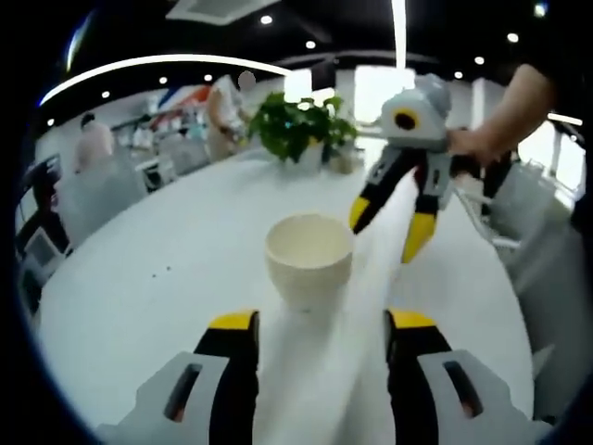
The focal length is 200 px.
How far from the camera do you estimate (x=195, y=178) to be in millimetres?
760

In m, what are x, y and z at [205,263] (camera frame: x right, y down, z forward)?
(-0.189, 0.060, 0.293)

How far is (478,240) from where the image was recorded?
12.73 inches

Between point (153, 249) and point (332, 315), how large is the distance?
0.391 meters

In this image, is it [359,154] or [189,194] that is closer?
[189,194]

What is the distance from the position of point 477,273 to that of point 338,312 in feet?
0.821

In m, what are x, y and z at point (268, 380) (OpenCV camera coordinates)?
(-0.048, 0.150, 0.148)

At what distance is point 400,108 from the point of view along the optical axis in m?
0.161

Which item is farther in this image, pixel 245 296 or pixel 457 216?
pixel 457 216

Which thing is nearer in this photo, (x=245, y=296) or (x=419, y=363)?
(x=419, y=363)

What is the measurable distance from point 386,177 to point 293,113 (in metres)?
0.424

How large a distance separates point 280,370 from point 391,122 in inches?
11.09

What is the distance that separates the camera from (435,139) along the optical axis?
0.165 m

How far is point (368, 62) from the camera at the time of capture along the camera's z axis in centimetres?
365.5

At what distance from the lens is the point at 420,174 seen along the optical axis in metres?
0.221

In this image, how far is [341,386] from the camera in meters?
0.143

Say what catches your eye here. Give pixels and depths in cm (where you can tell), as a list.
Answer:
- white table (166,270): 27.1 cm
- cup (309,260)

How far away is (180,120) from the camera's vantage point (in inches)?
134.01
